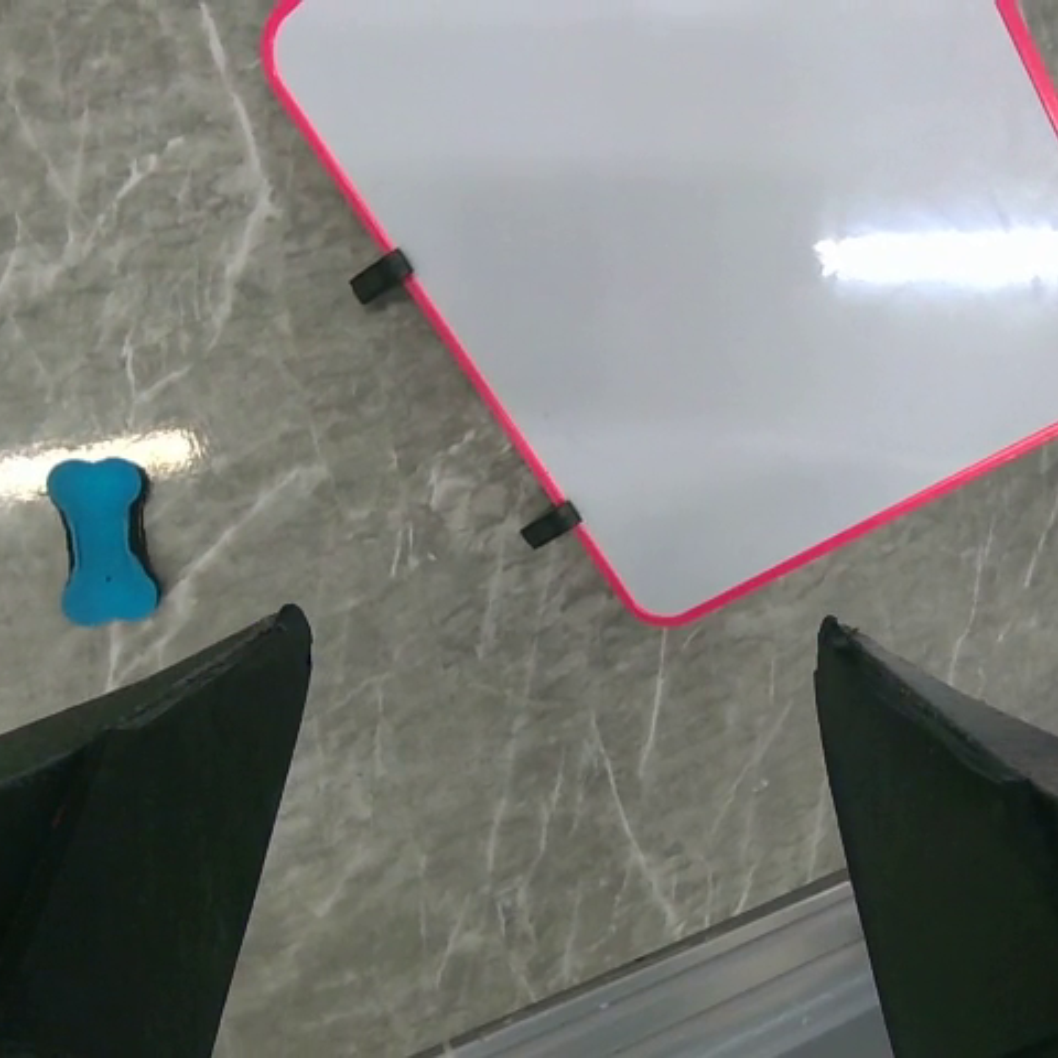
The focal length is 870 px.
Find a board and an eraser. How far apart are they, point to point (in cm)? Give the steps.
Board: at (732, 287), depth ≈ 39.7 cm
Eraser: at (104, 536), depth ≈ 37.6 cm
Gap in the image plane ≈ 30.2 cm
Depth gap = 39.7 - 37.6 = 2.1 cm
Straight-line distance = √(gap in the image plane² + depth gap²) = √(30.2² + 2.1²) = 30.3 cm
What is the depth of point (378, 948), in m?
0.444
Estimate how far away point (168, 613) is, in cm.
40.4
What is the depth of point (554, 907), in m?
0.478
